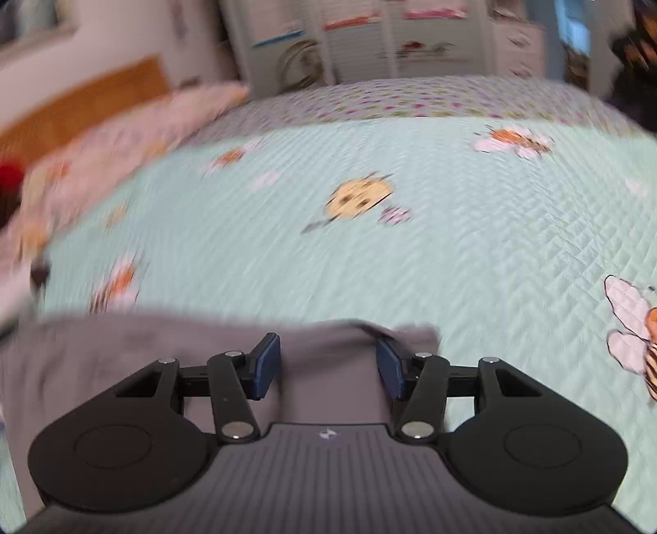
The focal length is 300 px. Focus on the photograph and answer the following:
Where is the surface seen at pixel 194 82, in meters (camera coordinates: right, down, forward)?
(-1.018, -1.412, 1.876)

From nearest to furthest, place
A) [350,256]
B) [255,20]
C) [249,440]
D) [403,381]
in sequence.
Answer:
[249,440]
[403,381]
[350,256]
[255,20]

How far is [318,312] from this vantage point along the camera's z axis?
251 mm

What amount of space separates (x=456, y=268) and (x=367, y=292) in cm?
8.2

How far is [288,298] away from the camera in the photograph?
0.27m

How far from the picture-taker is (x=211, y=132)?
1.03 metres

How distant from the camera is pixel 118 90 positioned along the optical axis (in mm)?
1171

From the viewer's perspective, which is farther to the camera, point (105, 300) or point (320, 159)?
point (320, 159)

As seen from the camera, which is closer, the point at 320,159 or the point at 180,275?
the point at 180,275

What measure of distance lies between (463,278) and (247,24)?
253.9cm

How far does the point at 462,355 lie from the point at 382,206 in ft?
0.69

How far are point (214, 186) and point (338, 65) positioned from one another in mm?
1927

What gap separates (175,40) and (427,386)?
8.246 feet

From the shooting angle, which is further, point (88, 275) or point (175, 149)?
point (175, 149)

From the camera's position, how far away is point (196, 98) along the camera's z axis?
1.17 meters

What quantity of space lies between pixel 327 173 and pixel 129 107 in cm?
154.8

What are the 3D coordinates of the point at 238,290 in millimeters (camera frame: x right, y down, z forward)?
(-88, 23, 294)

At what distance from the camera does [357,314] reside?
0.786ft

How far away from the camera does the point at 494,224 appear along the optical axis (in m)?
0.28

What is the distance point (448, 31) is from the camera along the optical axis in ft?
4.90

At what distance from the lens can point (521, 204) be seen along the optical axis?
0.976 ft

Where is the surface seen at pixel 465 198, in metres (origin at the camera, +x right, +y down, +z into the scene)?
(0.161, -0.081, 0.330)

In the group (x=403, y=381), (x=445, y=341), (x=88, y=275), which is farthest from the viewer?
(x=88, y=275)
